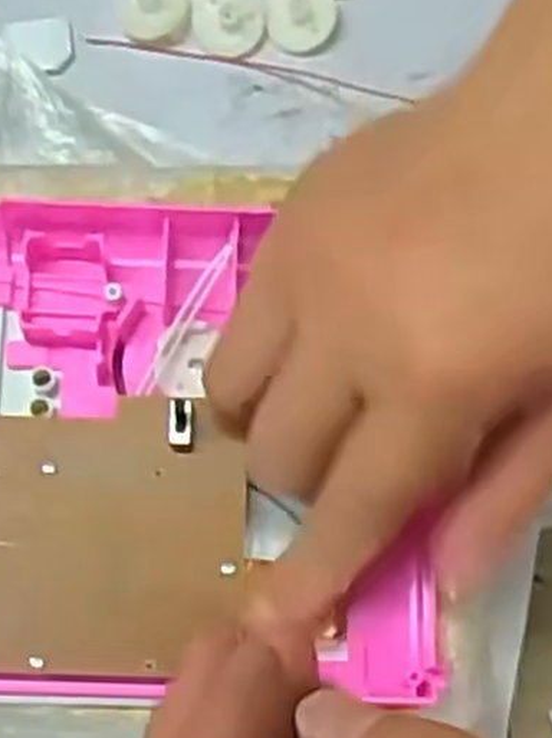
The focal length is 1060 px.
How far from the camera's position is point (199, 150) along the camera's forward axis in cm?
35.4

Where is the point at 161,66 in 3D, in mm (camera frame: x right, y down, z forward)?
(-38, -98, 368)

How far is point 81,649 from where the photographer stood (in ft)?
0.862

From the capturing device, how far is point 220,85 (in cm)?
36.7

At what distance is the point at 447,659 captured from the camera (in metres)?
0.266

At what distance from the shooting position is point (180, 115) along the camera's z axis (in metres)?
0.362

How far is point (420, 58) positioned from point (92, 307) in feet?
0.479

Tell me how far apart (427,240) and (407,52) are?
16.0 cm

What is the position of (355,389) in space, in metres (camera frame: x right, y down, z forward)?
(0.017, 0.005, 0.236)

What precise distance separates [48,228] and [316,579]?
0.127 metres

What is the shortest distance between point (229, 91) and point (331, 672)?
0.643 feet

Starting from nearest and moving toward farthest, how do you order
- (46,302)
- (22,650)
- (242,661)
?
(242,661), (22,650), (46,302)

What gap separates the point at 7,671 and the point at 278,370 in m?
0.102

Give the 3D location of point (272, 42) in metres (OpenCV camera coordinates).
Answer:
(-0.002, -0.105, 0.369)

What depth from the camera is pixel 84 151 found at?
0.340m

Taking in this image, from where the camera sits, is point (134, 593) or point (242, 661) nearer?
point (242, 661)

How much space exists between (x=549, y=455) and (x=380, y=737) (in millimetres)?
96

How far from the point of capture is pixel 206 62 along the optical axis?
36.9 centimetres

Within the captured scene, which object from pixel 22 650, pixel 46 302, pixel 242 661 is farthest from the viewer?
pixel 46 302

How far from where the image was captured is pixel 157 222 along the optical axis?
304 millimetres

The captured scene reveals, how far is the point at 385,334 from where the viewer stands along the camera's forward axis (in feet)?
0.760

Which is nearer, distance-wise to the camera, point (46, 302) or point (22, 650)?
point (22, 650)
